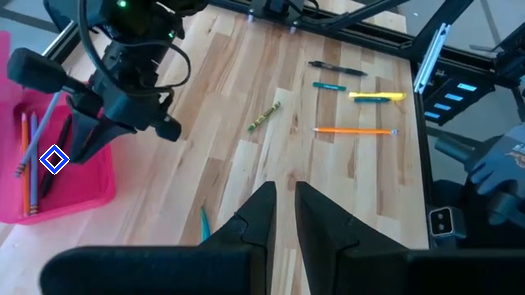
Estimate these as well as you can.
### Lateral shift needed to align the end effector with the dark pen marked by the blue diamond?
left 33.5 cm

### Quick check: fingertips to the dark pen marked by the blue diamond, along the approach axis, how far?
27.9 cm

